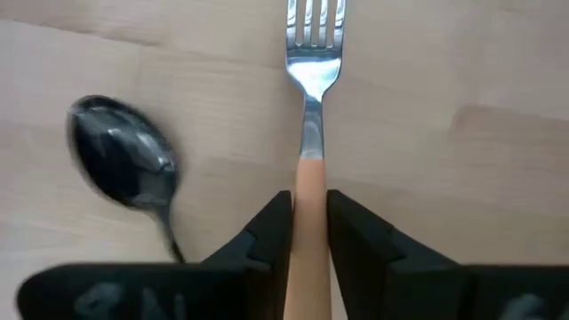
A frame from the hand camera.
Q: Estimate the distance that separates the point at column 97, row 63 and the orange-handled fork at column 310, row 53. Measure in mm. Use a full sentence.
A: The actual distance between the point at column 97, row 63 and the orange-handled fork at column 310, row 53 is close to 100 mm.
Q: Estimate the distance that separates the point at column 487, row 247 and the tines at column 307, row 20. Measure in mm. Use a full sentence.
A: The actual distance between the point at column 487, row 247 and the tines at column 307, row 20 is close to 137 mm.
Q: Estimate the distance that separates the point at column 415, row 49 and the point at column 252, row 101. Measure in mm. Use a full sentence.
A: The actual distance between the point at column 415, row 49 and the point at column 252, row 101 is close to 82 mm.
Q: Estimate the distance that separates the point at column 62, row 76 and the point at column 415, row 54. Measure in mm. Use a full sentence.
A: The actual distance between the point at column 62, row 76 and the point at column 415, row 54 is close to 167 mm.
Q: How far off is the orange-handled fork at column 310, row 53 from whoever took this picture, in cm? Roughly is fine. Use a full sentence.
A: From where the picture was taken, the orange-handled fork at column 310, row 53 is about 12 cm away.
